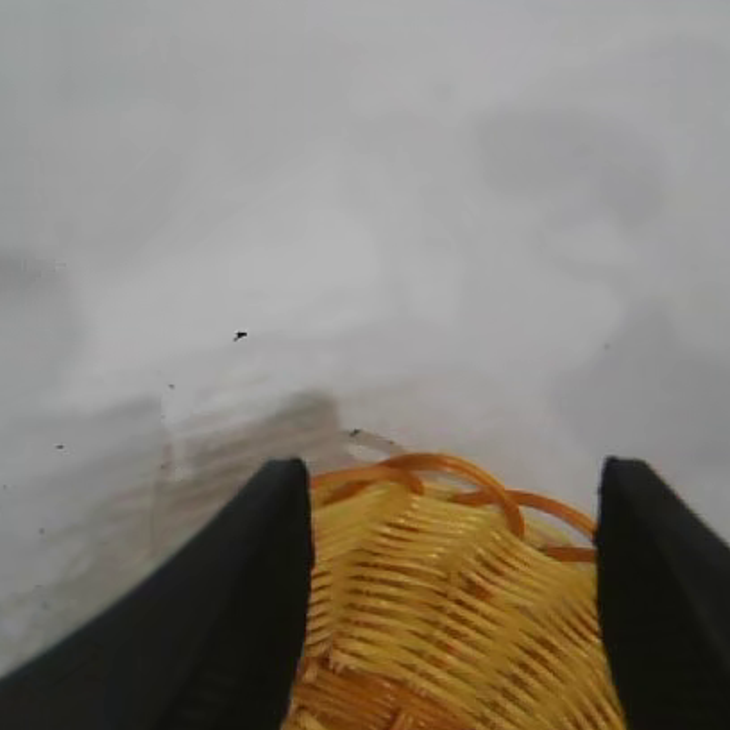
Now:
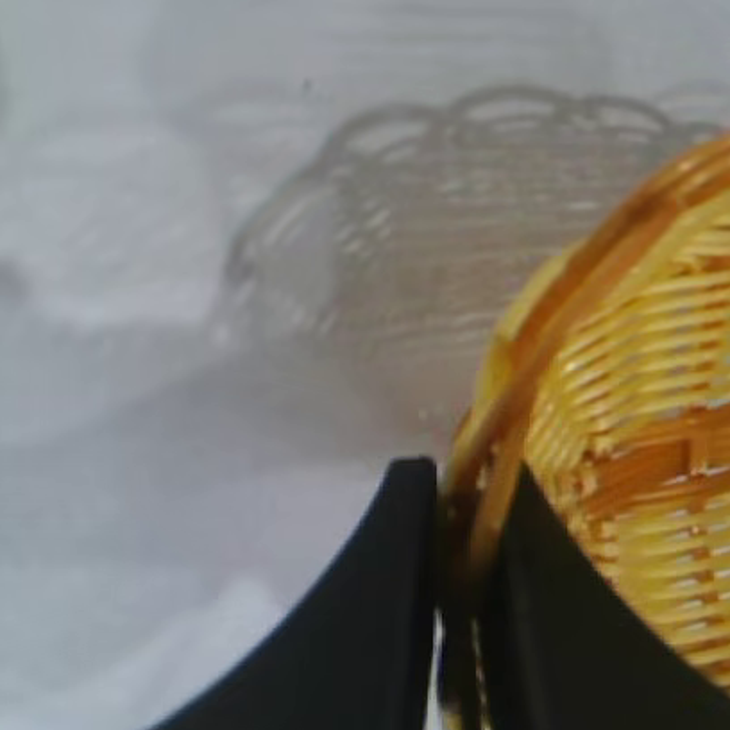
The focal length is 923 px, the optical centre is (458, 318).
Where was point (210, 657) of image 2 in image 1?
out of view
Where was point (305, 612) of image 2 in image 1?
on the gripper
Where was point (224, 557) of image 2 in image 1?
out of view
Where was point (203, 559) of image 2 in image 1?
out of view
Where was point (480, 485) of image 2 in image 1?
on the gripper
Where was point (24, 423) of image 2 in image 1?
out of view
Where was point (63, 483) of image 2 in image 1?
out of view
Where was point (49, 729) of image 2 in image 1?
out of view
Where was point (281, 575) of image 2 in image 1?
out of view
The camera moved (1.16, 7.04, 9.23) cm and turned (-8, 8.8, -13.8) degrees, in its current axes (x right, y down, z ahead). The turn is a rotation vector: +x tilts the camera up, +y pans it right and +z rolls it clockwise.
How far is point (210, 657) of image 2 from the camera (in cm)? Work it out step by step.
Match in image 1: out of view, so can't triangulate
Depth ≈ 18.8 cm
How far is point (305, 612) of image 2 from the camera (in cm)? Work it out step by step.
Match in image 1: it moves with the camera, so can't triangulate
Depth ≈ 8.4 cm
